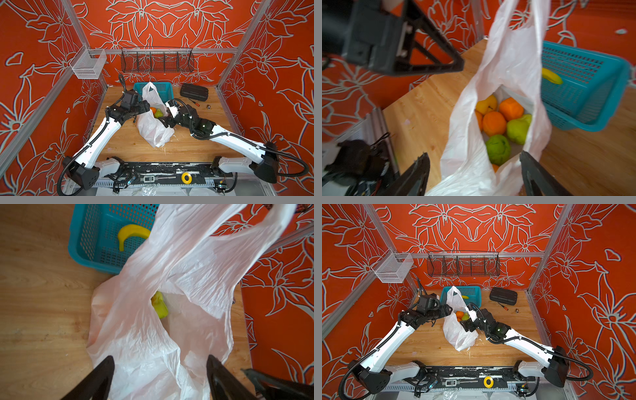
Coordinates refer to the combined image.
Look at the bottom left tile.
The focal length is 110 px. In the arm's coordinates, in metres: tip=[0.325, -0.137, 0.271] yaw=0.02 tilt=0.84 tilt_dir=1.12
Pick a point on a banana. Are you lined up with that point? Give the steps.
Banana: pixel (129, 233)
Going straight down, the gripper lands at: (134, 348)
Offset right in the image ≈ 0.005 m, ignoring height (the point only appears left of the landing spot because of the viewpoint)
Offset up in the image ≈ 0.310 m
Image right, in the arm's axes = (cos(yaw), sin(yaw)) = (cos(0.02), sin(0.02)) = (1.000, 0.020)
Image up, in the arm's axes = (-sin(yaw), cos(yaw)) = (-0.020, 1.000)
Move = offset right * image right + offset up * image up = 0.005 * (1.000, 0.020) + 0.310 * (-0.020, 1.000) = (-0.001, 0.310) m
New position = tip + move = (0.325, -0.137) + (-0.001, 0.310) = (0.324, 0.173) m
Distance to move = sqrt((-0.001)^2 + 0.310^2) = 0.310 m
Lined up (within 0.02 m)? 0.310 >= 0.02, so no
